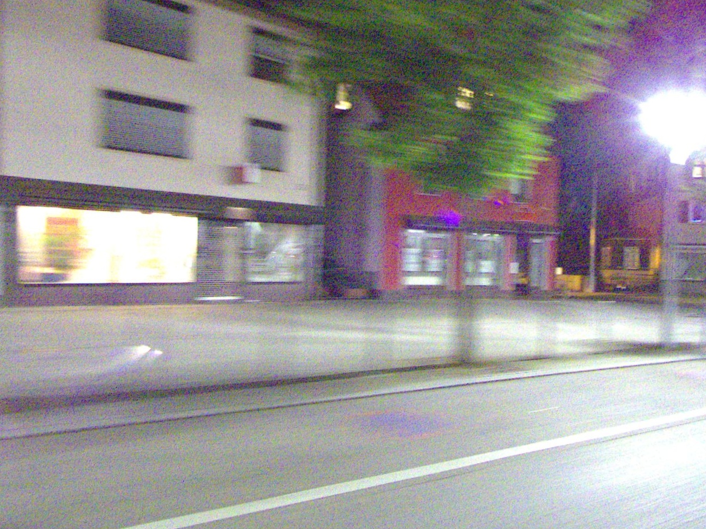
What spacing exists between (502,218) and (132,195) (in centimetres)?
1526

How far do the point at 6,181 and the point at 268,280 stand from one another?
7.93 metres

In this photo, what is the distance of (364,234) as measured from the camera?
70.3 feet

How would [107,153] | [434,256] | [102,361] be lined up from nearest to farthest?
[102,361]
[107,153]
[434,256]

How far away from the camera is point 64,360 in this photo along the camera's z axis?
7.50 metres

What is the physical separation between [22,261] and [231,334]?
662 centimetres

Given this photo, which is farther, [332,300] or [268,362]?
[332,300]

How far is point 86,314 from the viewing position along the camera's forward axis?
1227cm

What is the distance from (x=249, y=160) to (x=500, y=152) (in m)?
10.1

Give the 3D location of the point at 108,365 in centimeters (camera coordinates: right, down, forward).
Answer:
(-329, 131, 722)

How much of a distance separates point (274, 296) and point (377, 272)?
175 inches

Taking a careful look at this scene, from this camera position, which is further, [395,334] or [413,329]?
[413,329]

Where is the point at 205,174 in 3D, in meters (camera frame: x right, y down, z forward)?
(-4.45, -2.63, 16.45)

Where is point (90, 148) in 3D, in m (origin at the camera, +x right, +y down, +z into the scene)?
(-6.95, -2.95, 14.23)

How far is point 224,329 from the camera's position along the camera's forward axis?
11360 mm

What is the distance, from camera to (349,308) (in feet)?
53.8

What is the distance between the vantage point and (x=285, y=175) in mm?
18290

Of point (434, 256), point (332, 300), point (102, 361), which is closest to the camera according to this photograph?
point (102, 361)

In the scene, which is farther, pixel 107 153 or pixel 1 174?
pixel 107 153

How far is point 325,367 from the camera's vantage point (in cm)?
757

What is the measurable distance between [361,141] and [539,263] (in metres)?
18.2

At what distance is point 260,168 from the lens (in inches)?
694

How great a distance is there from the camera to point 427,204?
21770 mm
